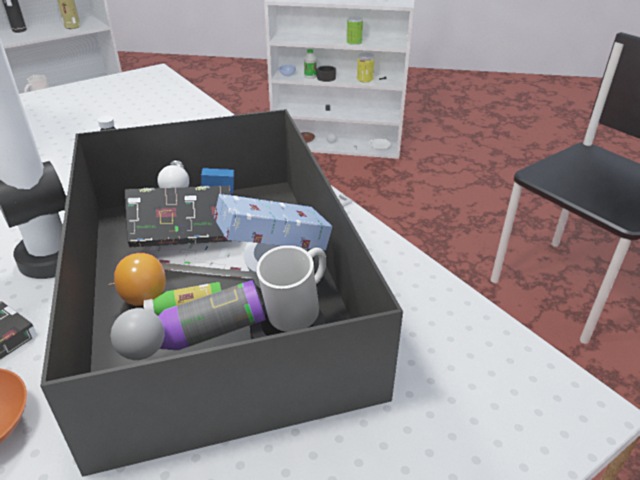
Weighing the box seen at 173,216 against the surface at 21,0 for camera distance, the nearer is the box seen at 173,216.
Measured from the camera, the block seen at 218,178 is 101.7 centimetres away.
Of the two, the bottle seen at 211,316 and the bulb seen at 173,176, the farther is the bulb.
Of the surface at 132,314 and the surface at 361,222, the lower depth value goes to the surface at 132,314.
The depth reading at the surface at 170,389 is 62.7 centimetres.
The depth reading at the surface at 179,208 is 96.7 centimetres.
